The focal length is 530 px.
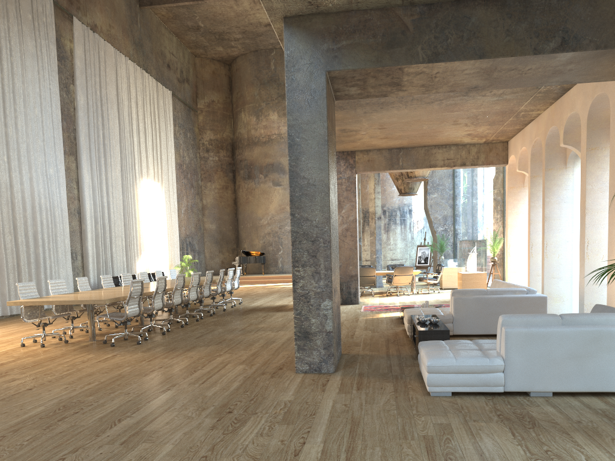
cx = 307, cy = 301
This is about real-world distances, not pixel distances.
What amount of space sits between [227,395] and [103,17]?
58.3 feet

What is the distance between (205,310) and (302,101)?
7.12 metres

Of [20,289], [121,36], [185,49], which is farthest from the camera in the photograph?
[185,49]

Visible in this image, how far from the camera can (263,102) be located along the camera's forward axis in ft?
87.3

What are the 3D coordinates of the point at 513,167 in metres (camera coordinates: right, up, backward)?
(4.96, 3.23, -12.71)

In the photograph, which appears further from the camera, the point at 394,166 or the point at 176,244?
the point at 176,244

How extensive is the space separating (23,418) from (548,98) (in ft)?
30.0

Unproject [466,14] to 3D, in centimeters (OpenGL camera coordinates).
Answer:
(162, 292, -537)

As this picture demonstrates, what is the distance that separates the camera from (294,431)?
401 cm

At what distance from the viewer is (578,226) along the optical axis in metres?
26.5

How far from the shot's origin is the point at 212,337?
8.83 metres

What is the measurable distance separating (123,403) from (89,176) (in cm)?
1359

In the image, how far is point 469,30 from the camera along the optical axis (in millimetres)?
5379

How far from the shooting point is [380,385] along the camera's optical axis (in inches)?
208

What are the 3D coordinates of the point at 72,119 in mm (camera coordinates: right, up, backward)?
(-7123, 5537, -15989)

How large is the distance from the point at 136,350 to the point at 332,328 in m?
3.43

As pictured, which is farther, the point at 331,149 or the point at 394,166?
the point at 394,166

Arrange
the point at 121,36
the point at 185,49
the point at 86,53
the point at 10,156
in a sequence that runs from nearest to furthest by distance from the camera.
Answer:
the point at 10,156 < the point at 86,53 < the point at 121,36 < the point at 185,49

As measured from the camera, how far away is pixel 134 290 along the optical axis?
830 centimetres

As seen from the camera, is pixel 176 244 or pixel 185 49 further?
pixel 185 49

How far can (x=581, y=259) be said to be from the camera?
8253mm

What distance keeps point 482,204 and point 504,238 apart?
22.4ft

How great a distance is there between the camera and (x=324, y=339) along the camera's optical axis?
5.88 metres
